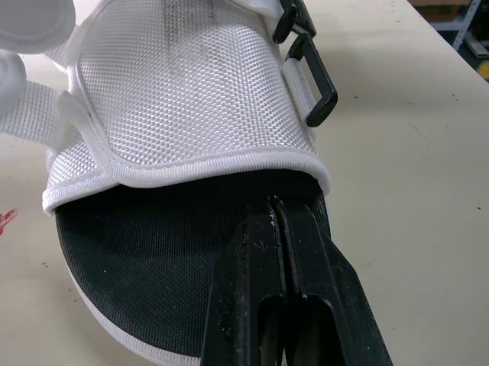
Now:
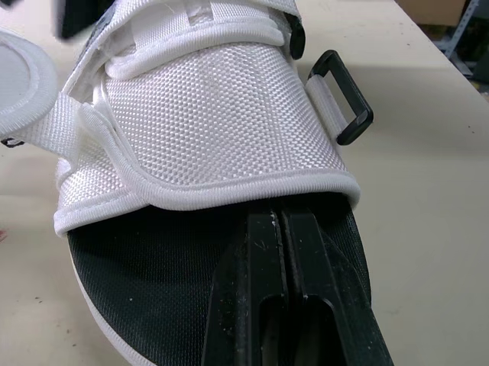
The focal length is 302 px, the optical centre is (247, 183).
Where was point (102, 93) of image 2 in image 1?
[78, 82]
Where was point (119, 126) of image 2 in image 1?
[94, 111]
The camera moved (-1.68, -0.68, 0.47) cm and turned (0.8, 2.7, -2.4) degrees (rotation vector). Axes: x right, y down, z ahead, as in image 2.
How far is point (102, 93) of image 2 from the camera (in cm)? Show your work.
Match in image 1: (78, 82)
Lens distortion: small
Without the rotation = (78, 82) rotated by (-0.8, -2.7, 2.4) degrees = (64, 76)
Parallax in x = 64 - 102 = -38 px
Pixels from centre = 64 - 247 = -183 px
Depth = (focal length * move right - pixels from centre * move ahead) / parallax = (302 * (-1.68) - (-183) * 0.47) / (-38) = (-507.36 - (-86.01)) / (-38) = -421.35 / (-38) = 11.1 cm
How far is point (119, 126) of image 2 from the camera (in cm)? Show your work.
Match in image 1: (94, 111)
Lens distortion: small
Without the rotation = (94, 111) rotated by (-0.8, -2.7, 2.4) degrees = (79, 107)
Parallax in x = 79 - 119 = -40 px
Pixels from centre = 79 - 247 = -168 px
Depth = (focal length * move right - pixels from centre * move ahead) / parallax = (302 * (-1.68) - (-168) * 0.47) / (-40) = (-507.36 - (-78.96)) / (-40) = -428.4 / (-40) = 10.7 cm
